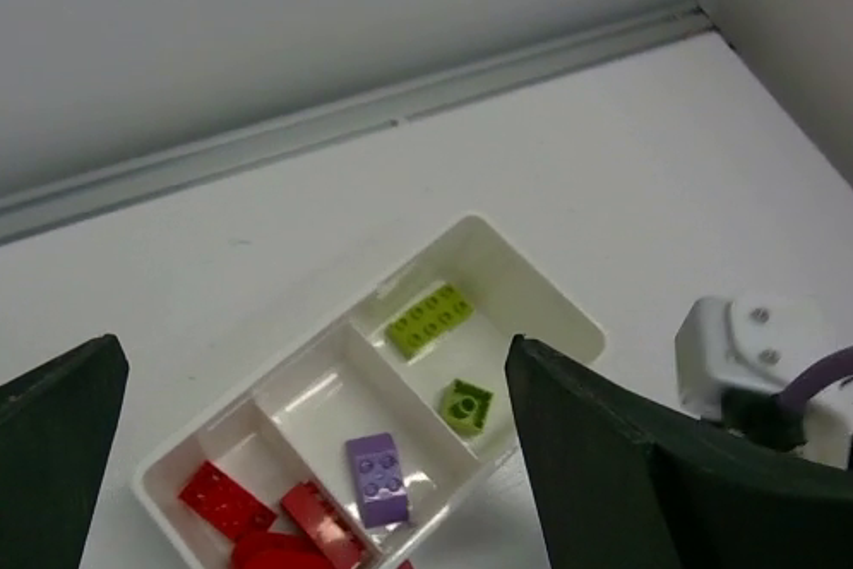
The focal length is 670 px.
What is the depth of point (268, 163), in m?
0.603
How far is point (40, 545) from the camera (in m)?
0.108
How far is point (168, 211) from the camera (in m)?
0.571
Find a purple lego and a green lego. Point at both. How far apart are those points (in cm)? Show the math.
Purple lego: at (374, 455), depth ≈ 47.1 cm
Green lego: at (442, 311), depth ≈ 53.1 cm
Gap across the image ≈ 11.3 cm
Depth gap = 53.1 − 47.1 = 6.0 cm
Total distance = √(gap across the image² + depth gap²) = √(11.3² + 6.0²) = 12.8 cm
